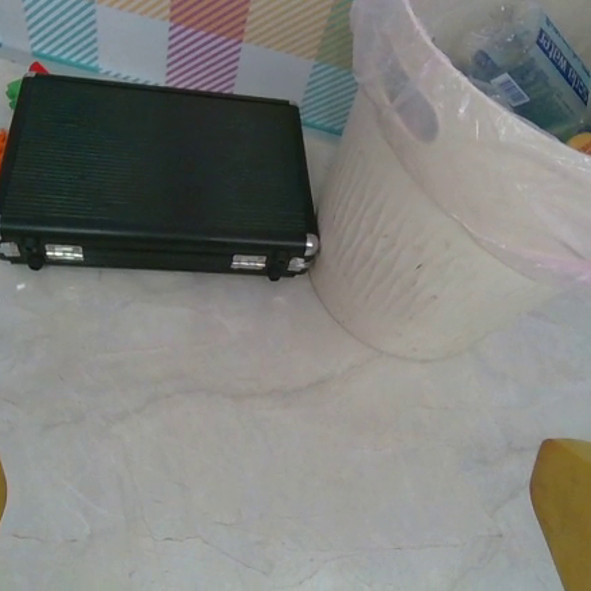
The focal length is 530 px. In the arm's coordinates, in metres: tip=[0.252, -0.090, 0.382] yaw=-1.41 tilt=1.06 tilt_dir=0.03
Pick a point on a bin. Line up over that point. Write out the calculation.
Bin: at (461, 216)
Going straight down, the gripper lands at: (153, 586)
Error right in the picture ~ 0.158 m
Error up in the picture ~ 0.192 m
Picture right, in the arm's axes = (cos(yaw), sin(yaw)) = (cos(-1.41), sin(-1.41)) = (0.160, -0.987)
Picture up, in the arm's axes = (-sin(yaw), cos(yaw)) = (0.987, 0.160)
Move = error right * picture right + error up * picture up = 0.158 * (0.160, -0.987) + 0.192 * (0.987, 0.160) = (0.215, -0.125) m
Goal = tip + move = (0.252, -0.090) + (0.215, -0.125) = (0.467, -0.215) m
Distance to move = sqrt(0.215**2 + (-0.125)**2) = 0.249 m
Lined up before the move (within 0.02 m)? 0.249 >= 0.02, so no
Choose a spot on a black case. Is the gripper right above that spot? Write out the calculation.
Black case: at (123, 174)
Going straight down, the gripper lands at: (153, 586)
Error right in the picture ~ -0.070 m
Error up in the picture ~ 0.332 m
Picture right, in the arm's axes = (cos(yaw), sin(yaw)) = (cos(-1.41), sin(-1.41)) = (0.160, -0.987)
Picture up, in the arm's axes = (-sin(yaw), cos(yaw)) = (0.987, 0.160)
Move = error right * picture right + error up * picture up = -0.070 * (0.160, -0.987) + 0.332 * (0.987, 0.160) = (0.316, 0.122) m
Goal = tip + move = (0.252, -0.090) + (0.316, 0.122) = (0.568, 0.032) m
Distance to move = sqrt(0.316**2 + 0.122**2) = 0.339 m
Lined up (within 0.02 m)? 0.339 >= 0.02, so no
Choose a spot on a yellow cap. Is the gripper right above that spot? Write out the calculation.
Yellow cap: at (586, 140)
Going straight down, the gripper lands at: (153, 586)
Error right in the picture ~ 0.254 m
Error up in the picture ~ 0.257 m
Picture right, in the arm's axes = (cos(yaw), sin(yaw)) = (cos(-1.41), sin(-1.41)) = (0.160, -0.987)
Picture up, in the arm's axes = (-sin(yaw), cos(yaw)) = (0.987, 0.160)
Move = error right * picture right + error up * picture up = 0.254 * (0.160, -0.987) + 0.257 * (0.987, 0.160) = (0.294, -0.210) m
Goal = tip + move = (0.252, -0.090) + (0.294, -0.210) = (0.546, -0.300) m
Distance to move = sqrt(0.294**2 + (-0.210)**2) = 0.361 m
Lined up (within 0.02 m)? 0.361 >= 0.02, so no
